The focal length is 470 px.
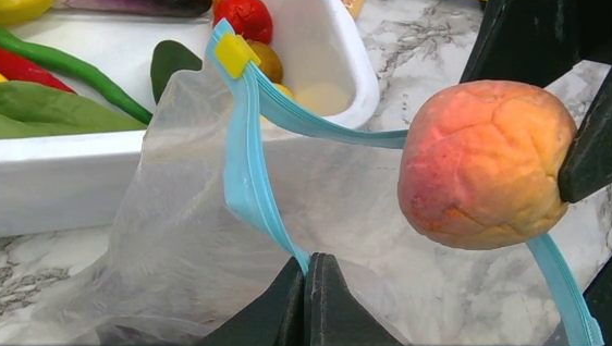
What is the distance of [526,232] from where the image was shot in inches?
5.97

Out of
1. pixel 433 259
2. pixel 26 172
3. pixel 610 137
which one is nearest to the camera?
pixel 610 137

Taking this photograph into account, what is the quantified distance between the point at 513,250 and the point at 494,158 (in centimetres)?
34.8

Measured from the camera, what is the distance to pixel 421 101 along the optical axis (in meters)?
0.53

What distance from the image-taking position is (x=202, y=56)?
0.49 meters

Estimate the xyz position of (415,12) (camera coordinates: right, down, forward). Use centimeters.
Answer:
(14.0, -20.4, 60.7)

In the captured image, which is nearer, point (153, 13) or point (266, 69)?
point (266, 69)

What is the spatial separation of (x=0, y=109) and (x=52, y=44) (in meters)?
0.11

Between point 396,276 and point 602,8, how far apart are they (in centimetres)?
27.1

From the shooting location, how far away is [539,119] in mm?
143

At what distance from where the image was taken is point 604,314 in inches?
16.92

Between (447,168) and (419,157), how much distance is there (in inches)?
0.41

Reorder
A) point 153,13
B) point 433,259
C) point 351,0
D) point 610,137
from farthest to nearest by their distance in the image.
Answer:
point 351,0
point 153,13
point 433,259
point 610,137

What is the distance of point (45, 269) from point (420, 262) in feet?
1.00

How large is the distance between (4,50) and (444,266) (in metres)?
0.43

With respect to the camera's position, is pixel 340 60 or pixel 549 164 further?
pixel 340 60

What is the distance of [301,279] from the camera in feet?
0.39

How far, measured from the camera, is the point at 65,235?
0.37 meters

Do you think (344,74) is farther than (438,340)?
No

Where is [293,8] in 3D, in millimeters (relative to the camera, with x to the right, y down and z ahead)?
(-10, -142, 418)

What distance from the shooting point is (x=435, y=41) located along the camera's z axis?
1.920 feet

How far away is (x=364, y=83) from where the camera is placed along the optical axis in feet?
1.04

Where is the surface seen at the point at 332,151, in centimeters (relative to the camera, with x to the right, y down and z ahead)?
(2.7, -2.0, 46.5)
